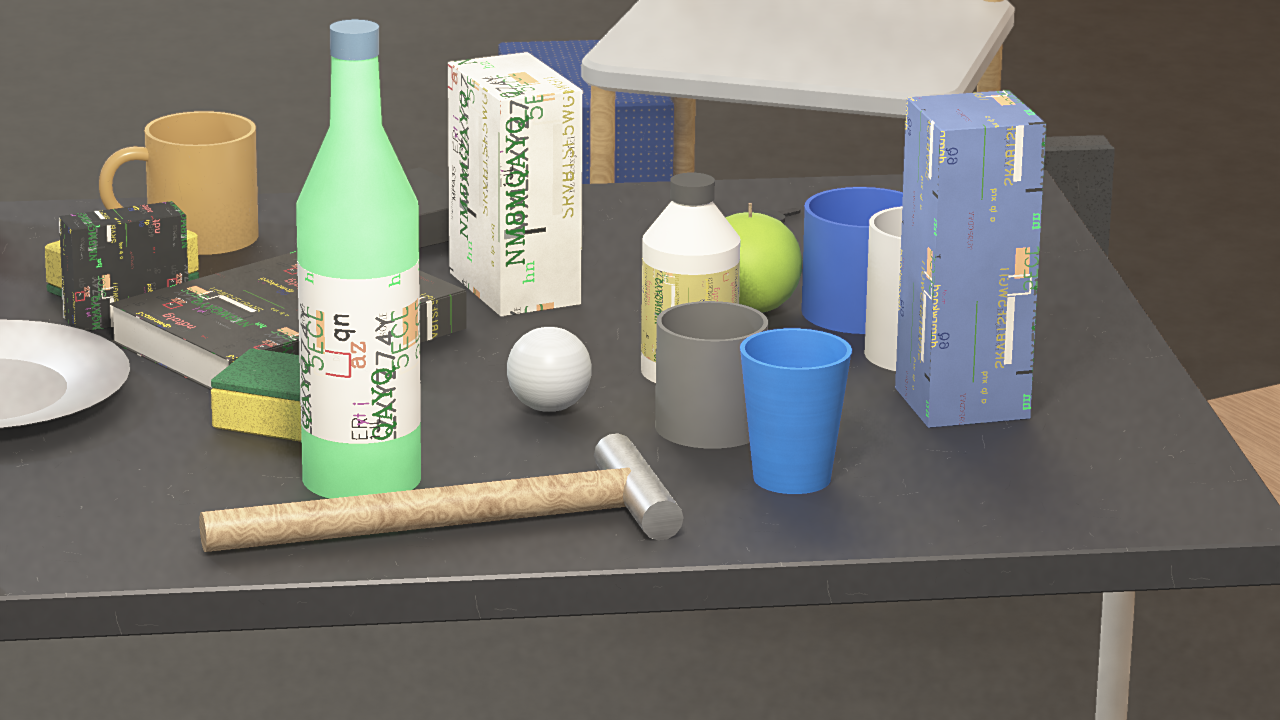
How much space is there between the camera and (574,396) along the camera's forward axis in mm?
2526

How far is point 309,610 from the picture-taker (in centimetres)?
229.6

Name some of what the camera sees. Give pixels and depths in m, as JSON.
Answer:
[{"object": "box", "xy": [969, 257], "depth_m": 2.487}]

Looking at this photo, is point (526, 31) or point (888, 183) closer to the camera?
point (888, 183)

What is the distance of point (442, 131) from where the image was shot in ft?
18.146

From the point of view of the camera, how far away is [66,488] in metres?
2.418

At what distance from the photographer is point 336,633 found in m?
3.980

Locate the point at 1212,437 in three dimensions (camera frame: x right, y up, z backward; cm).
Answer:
(37.9, -5.1, -251.8)

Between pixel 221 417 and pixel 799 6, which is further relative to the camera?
pixel 799 6

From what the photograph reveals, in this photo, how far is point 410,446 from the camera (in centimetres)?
241.0

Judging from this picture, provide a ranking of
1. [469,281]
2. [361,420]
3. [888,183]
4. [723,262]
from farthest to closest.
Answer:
[888,183], [469,281], [723,262], [361,420]

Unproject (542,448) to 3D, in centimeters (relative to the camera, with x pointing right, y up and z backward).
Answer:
(-6.4, -5.8, -248.7)

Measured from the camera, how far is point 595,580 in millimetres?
2313

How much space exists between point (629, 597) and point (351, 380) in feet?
0.737

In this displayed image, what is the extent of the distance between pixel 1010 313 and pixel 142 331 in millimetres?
599

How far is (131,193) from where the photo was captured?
5262 millimetres

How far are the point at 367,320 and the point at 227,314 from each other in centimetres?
29.1

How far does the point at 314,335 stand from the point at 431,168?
3.016 metres
